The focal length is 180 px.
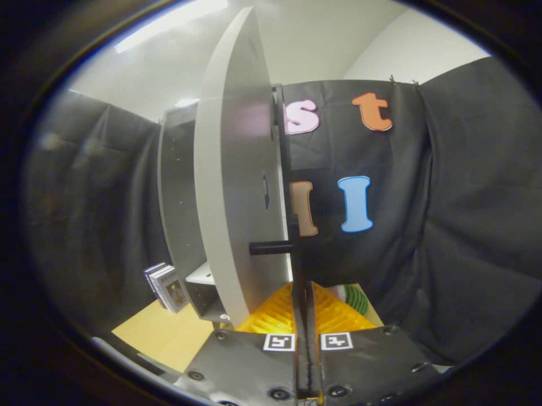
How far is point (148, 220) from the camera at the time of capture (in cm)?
88.1

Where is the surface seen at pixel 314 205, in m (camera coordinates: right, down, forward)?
(0.200, 0.013, 0.833)

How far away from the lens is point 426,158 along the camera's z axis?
59.5 centimetres

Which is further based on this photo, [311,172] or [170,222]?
[311,172]

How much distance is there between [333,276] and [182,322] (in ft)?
2.669

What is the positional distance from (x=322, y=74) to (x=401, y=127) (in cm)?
122.2

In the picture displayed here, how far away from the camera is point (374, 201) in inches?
29.69

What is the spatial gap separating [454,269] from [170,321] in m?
1.299

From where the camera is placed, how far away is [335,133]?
0.761 metres

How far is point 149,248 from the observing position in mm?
850

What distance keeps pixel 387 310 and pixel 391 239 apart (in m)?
0.653

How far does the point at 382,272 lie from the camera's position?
785mm

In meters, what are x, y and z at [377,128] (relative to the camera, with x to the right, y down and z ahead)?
(0.475, -0.410, 0.687)

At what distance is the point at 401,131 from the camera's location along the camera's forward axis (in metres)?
0.634

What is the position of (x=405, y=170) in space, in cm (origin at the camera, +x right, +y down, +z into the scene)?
(58.5, -17.7, 65.4)

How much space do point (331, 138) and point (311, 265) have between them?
2.393 feet

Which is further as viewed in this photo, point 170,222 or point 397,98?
point 397,98

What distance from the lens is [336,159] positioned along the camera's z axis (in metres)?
0.778

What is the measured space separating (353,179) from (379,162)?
16.3cm

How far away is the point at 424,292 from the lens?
2.121 ft
